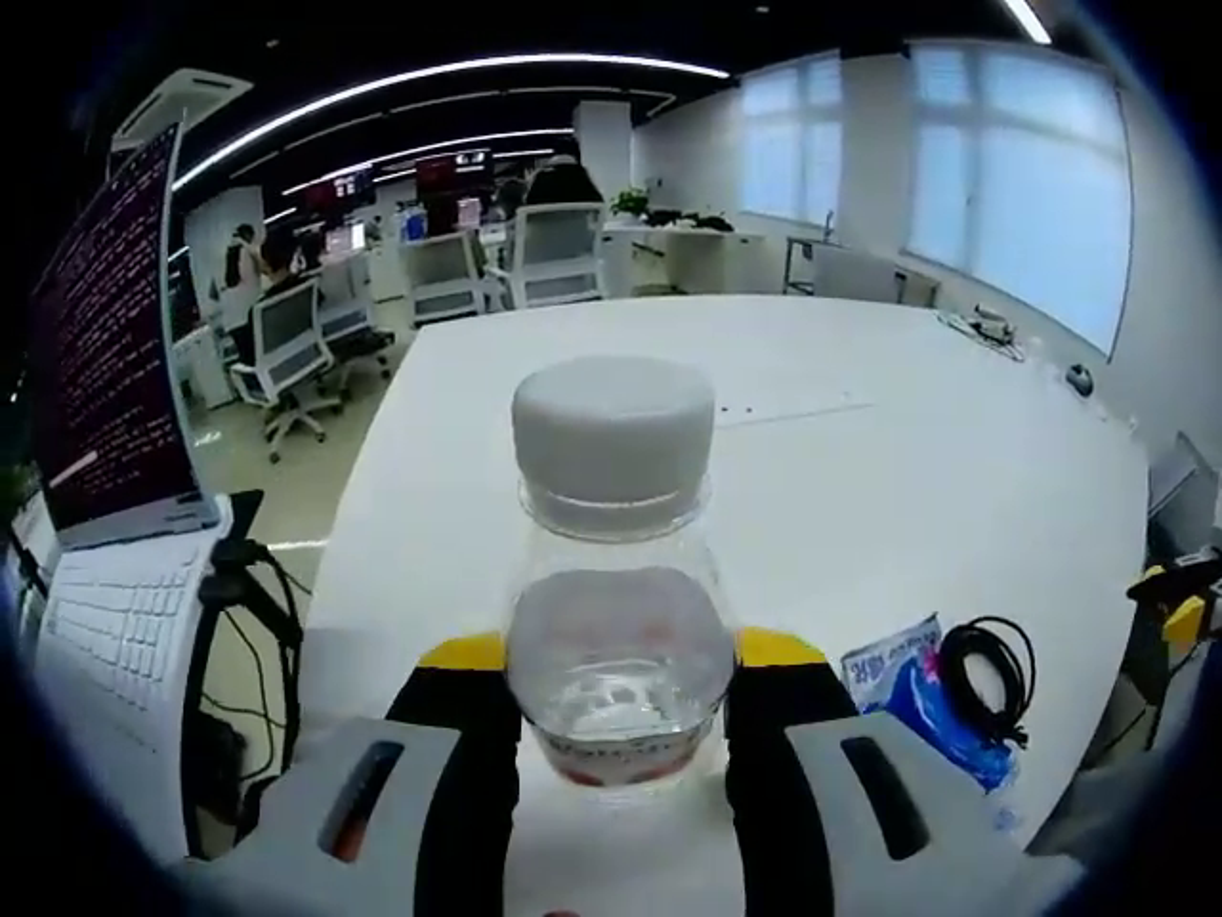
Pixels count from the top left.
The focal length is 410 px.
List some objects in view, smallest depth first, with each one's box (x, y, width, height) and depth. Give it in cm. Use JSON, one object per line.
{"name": "blue plastic packet", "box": [842, 615, 176, 216], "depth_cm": 18.0}
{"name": "white office chair", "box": [489, 204, 116, 105], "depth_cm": 177.9}
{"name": "white office chair", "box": [399, 229, 90, 98], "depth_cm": 204.2}
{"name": "white office chair", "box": [311, 256, 84, 143], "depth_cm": 205.2}
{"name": "green potted plant", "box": [611, 187, 38, 33], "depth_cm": 313.0}

